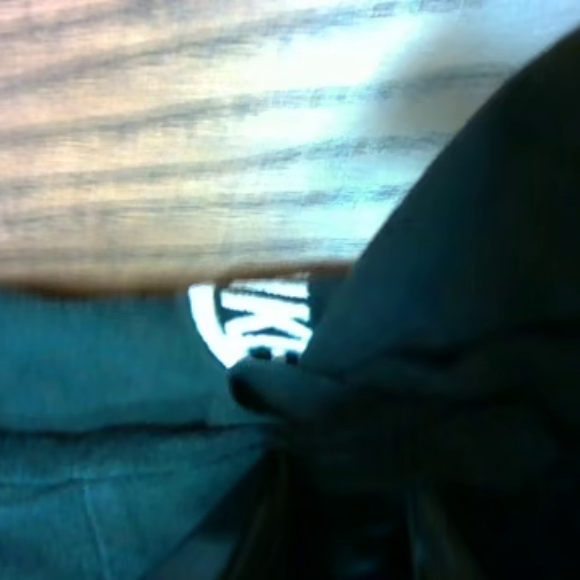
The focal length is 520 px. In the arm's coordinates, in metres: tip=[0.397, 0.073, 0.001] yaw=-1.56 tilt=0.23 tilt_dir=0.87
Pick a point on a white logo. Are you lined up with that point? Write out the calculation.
White logo: at (258, 319)
Going straight down, the gripper lands at: (348, 473)
Gap right in the picture ≈ -0.019 m
Gap up in the picture ≈ 0.026 m
Picture right, in the arm's axes = (cos(yaw), sin(yaw)) = (cos(-1.56), sin(-1.56)) = (0.011, -1.000)
Picture up, in the arm's axes = (-sin(yaw), cos(yaw)) = (1.000, 0.011)
Move = gap right × picture right + gap up × picture up = -0.019 × (0.011, -1.000) + 0.026 × (1.000, 0.011) = (0.026, 0.019) m
Goal = tip + move = (0.397, 0.073) + (0.026, 0.019) = (0.423, 0.092) m
Distance to move = √(0.026² + 0.019²) = 0.032 m
Lined up (within 0.02 m)? 0.032 ≥ 0.02, so no
